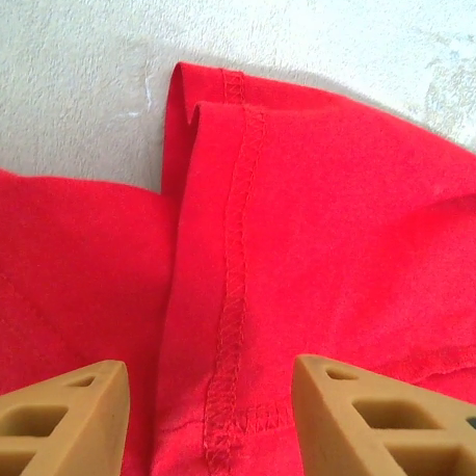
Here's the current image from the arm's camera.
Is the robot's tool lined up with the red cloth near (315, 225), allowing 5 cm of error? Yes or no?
yes
